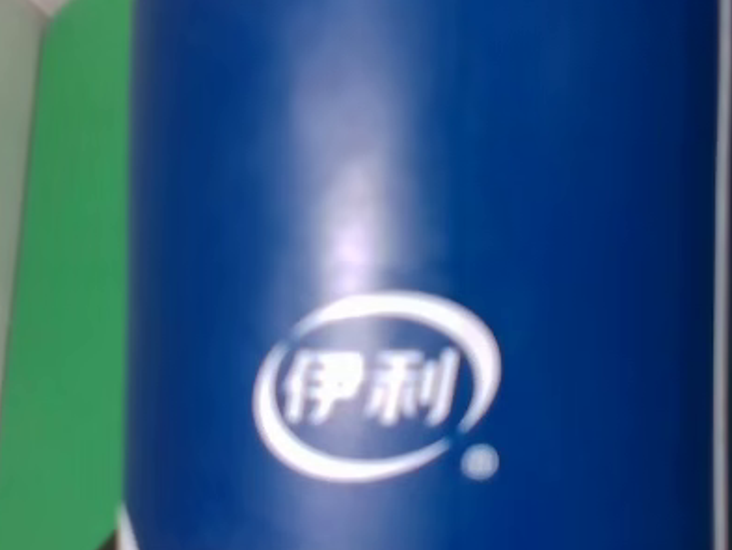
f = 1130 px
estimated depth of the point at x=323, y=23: 7 cm
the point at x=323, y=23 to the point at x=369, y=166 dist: 1 cm
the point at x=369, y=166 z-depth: 7 cm
